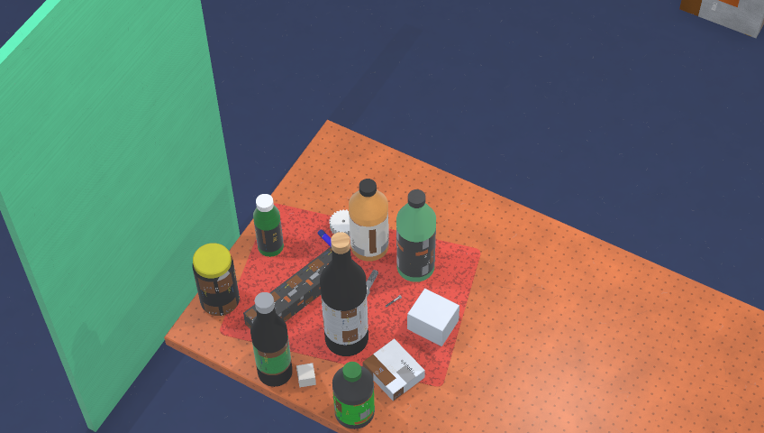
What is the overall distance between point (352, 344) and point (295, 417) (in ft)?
2.32

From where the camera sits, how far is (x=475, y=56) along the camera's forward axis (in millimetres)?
3644

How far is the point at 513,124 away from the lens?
351.4cm

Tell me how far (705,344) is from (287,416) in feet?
3.31

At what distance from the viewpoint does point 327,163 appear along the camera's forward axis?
2.67 metres

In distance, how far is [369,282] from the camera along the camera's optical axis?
98.23 inches

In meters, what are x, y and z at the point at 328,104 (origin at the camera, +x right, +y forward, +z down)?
(-0.135, 3.558, -0.283)

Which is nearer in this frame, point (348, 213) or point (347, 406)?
point (347, 406)

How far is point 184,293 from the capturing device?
10.371ft

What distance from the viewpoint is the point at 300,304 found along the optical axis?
2.47 metres

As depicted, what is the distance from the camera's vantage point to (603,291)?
249.7cm

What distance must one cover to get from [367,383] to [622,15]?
1779 millimetres

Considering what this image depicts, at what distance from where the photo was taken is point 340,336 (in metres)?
2.37

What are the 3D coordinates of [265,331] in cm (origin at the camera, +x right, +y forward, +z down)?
(-18.8, 226.5, 18.5)

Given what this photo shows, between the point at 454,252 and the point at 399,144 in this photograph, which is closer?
the point at 454,252

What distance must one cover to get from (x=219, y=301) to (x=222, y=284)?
0.05 m

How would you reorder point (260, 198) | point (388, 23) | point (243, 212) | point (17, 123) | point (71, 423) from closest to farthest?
point (17, 123) < point (260, 198) < point (71, 423) < point (243, 212) < point (388, 23)

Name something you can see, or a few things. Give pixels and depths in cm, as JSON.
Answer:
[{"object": "bottle", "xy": [368, 222], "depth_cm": 243.9}]
